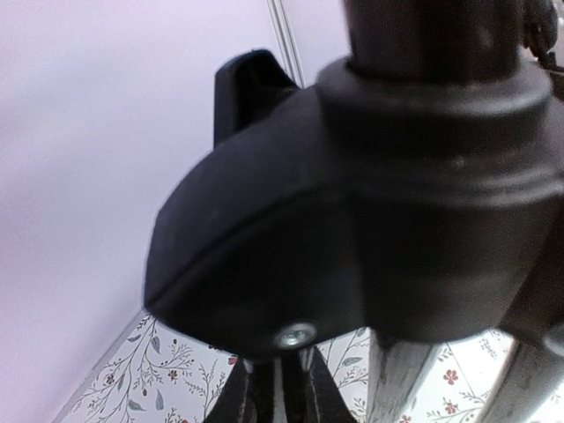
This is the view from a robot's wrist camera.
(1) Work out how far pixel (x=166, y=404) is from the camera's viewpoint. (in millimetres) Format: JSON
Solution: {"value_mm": 304}
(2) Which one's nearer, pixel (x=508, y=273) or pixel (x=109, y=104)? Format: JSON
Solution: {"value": "pixel (x=508, y=273)"}
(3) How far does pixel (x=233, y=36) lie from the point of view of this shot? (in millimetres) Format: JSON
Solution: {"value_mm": 562}
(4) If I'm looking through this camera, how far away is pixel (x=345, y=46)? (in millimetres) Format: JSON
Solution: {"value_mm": 650}
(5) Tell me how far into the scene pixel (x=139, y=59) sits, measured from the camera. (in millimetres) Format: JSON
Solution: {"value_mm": 400}
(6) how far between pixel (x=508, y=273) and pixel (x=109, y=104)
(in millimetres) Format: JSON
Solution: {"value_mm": 471}
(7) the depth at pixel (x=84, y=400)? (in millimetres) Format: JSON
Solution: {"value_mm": 315}
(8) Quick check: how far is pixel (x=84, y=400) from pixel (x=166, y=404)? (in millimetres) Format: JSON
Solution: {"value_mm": 151}
